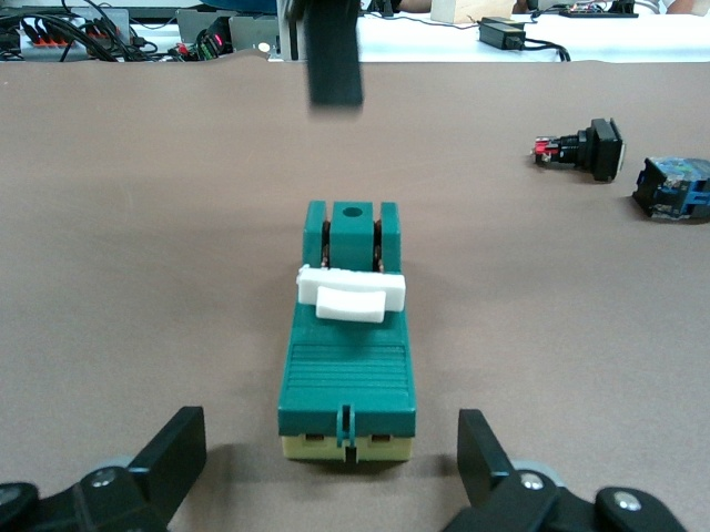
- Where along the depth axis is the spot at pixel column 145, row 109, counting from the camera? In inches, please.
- The camera is 17.9 in from the spot at pixel column 145, row 109.
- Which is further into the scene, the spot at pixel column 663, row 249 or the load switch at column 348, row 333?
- The spot at pixel column 663, row 249, I'd say.
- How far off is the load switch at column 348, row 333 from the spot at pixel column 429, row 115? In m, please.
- About 0.355 m apart.
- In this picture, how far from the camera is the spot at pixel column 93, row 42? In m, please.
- I'd say 0.641 m.
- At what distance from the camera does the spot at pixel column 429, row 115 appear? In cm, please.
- Depth: 44.8 cm.
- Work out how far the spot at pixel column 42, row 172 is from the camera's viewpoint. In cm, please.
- It's 32.9 cm away.
